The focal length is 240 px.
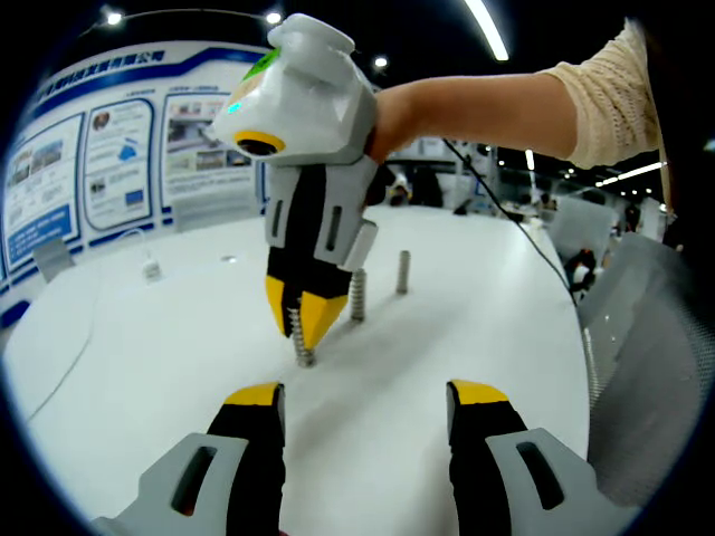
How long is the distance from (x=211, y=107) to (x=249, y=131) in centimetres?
225.5

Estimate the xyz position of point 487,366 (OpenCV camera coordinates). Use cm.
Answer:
(11.3, 8.3, 17.9)

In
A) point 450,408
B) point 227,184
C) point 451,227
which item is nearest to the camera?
point 450,408

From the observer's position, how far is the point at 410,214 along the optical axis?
1.154 m

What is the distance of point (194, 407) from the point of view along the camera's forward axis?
122 millimetres

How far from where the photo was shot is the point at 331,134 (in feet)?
0.307

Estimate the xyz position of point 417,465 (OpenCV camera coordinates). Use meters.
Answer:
(0.032, 0.111, 0.101)

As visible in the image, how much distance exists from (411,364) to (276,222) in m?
0.156

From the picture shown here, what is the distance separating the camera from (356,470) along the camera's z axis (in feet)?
0.326

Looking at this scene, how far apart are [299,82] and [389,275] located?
32.6 cm

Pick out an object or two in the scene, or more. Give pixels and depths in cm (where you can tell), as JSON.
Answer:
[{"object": "grey mesh chair", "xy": [654, 336]}, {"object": "spring", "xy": [297, 324], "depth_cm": 16.2}]

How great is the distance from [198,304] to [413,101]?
1.071ft

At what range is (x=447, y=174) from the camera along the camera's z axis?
6.468 ft

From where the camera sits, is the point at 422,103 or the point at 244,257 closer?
the point at 422,103

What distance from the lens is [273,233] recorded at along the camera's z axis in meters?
0.158

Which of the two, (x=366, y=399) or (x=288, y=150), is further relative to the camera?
(x=366, y=399)

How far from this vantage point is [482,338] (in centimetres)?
21.8

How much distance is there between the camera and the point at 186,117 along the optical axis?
4.025 feet
